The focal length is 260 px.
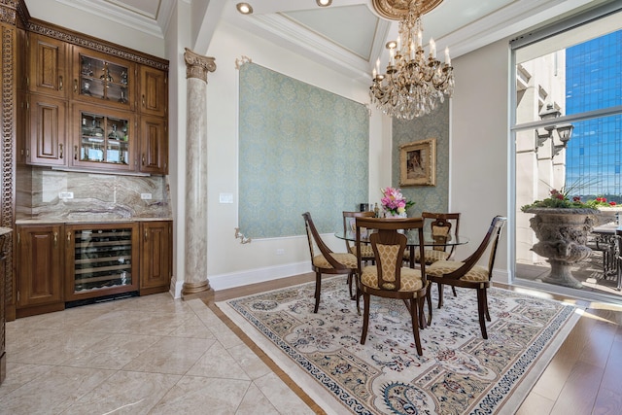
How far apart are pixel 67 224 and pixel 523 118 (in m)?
6.03

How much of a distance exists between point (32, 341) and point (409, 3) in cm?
506

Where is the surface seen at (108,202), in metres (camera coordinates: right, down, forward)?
(-2.65, -0.06, 3.45)

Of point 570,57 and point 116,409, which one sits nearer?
point 116,409

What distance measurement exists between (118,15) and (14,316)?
3637mm

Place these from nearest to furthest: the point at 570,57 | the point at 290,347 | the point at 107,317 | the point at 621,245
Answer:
the point at 290,347
the point at 107,317
the point at 621,245
the point at 570,57

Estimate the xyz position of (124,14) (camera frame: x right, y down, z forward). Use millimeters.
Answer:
(-2404, -2498, 3404)

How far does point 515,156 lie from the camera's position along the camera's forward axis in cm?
396

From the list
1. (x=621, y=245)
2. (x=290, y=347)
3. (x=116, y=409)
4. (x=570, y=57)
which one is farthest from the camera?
(x=570, y=57)

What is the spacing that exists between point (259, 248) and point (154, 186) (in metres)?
1.75

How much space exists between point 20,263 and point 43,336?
2.75 feet

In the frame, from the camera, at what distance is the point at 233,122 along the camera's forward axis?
3643mm

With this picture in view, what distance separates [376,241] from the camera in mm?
2045

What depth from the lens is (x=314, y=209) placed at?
4.58m

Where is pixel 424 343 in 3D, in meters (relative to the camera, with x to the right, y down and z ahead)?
(0.93, 1.11, 2.15)

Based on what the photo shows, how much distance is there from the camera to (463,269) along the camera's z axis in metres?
2.29

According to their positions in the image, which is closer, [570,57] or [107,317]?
[107,317]

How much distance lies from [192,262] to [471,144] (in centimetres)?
452

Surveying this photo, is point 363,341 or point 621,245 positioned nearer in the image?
point 363,341

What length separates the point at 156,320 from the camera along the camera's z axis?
2.58 meters

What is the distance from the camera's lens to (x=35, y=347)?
2066mm

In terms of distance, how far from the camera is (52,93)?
285 centimetres

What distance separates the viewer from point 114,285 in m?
3.06
